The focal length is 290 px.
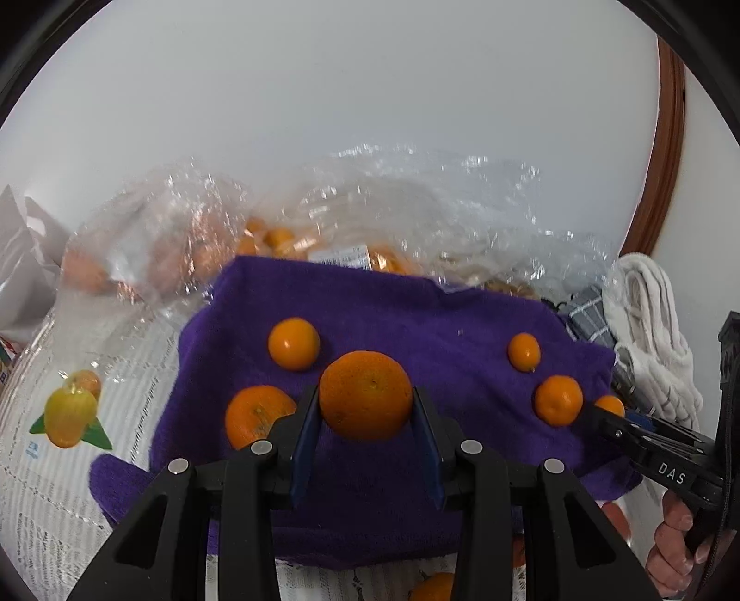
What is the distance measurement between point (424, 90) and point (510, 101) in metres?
0.124

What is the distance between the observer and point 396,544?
0.286 ft

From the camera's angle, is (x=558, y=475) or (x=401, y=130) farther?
(x=401, y=130)

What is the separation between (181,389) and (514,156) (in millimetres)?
434

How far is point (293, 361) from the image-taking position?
171 millimetres

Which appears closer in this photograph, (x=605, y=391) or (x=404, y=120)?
(x=605, y=391)

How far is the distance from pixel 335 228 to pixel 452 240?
4.78 inches

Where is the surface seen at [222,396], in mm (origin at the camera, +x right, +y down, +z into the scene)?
(-82, 44, 145)

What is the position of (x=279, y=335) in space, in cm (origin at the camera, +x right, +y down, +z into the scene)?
(-5.4, 0.9, 17.2)

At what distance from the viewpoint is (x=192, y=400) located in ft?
0.395

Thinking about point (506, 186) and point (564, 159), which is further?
point (564, 159)

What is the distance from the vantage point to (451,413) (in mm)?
183

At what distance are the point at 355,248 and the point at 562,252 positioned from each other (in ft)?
0.779

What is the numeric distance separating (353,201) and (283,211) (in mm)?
74

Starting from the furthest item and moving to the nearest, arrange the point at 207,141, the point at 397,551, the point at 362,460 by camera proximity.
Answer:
the point at 207,141 → the point at 362,460 → the point at 397,551

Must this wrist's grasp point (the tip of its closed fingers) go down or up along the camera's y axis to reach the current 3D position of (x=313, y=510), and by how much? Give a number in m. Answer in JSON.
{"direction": "down", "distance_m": 0.058}

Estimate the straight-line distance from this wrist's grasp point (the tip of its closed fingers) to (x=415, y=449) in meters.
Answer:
0.058

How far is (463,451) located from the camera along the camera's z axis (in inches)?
2.86

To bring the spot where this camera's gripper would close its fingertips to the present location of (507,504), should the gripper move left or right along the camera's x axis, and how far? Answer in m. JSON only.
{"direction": "right", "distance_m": 0.034}

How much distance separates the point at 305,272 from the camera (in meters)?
0.230

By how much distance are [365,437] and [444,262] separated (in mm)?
210

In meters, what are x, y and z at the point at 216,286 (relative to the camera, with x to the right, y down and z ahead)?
(-0.112, -0.026, 0.192)

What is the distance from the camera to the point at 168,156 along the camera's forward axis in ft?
0.770

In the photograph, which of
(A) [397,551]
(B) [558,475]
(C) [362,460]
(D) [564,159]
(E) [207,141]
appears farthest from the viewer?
(D) [564,159]

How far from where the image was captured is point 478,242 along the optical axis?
28.4 centimetres

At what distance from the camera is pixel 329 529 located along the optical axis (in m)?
0.109

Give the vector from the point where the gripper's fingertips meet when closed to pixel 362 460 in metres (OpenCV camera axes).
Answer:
(-0.002, 0.043, 0.014)
